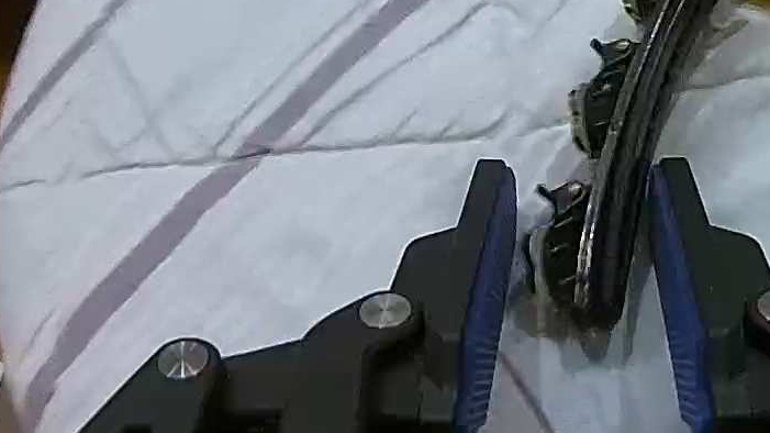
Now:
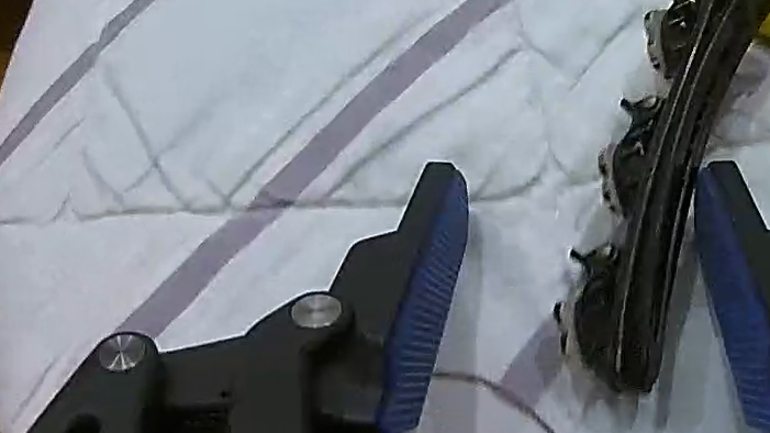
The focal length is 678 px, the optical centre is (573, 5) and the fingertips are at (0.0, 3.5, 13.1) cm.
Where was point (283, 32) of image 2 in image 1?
[268, 0]
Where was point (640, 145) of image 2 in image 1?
[610, 87]
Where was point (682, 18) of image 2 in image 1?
out of view
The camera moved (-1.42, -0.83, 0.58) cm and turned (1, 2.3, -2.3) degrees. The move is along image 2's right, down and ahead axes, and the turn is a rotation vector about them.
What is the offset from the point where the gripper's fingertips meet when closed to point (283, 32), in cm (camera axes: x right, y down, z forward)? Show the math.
Same point in image 1: (268, 0)
Lens distortion: too large to triangulate
Depth by eye ≈ 14.6 cm
Right of the camera ≈ -6.7 cm
Down from the camera ≈ 0.6 cm
Offset = (right, down, depth) - fingertips = (-6.7, 0.6, 14.6) - (0.0, 3.5, 13.1) = (-6.7, -2.9, 1.5) cm
If I closed now, would that point be between the fingertips? no
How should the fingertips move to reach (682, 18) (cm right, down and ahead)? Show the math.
Same point in image 1: out of view, so can't triangulate
Depth by eye ≈ 14.2 cm
Right of the camera = (x - centre x) · depth / focal length = (682 - 573) · 14.2 / 678 = 2.3 cm
Down from the camera = (y - centre y) · depth / focal length = (18 - 5) · 14.2 / 678 = 0.3 cm
Offset = (right, down, depth) - fingertips = (2.3, 0.3, 14.2) - (0.0, 3.5, 13.1) = (2.3, -3.2, 1.1) cm
If I closed now, would that point be between the fingertips? no
